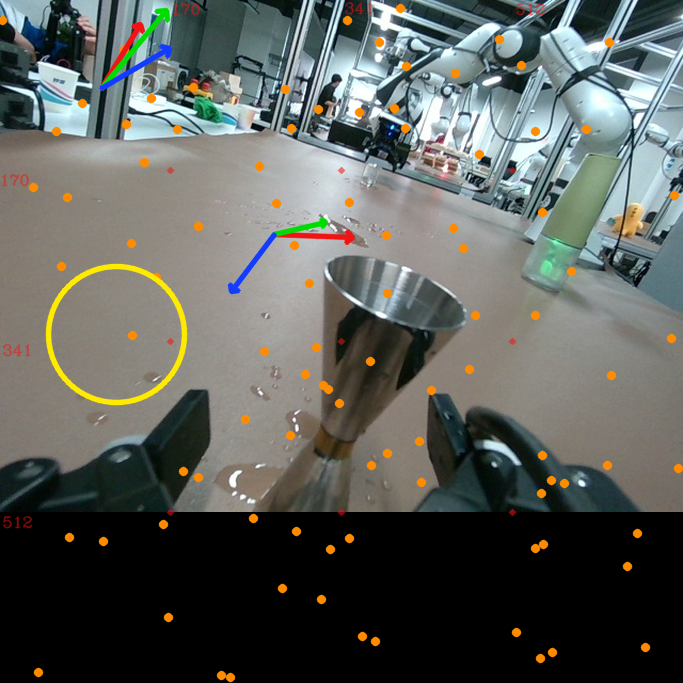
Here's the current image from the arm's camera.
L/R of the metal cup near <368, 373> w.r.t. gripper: Right.
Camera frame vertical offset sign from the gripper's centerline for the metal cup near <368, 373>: Up.
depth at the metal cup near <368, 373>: 12 cm.
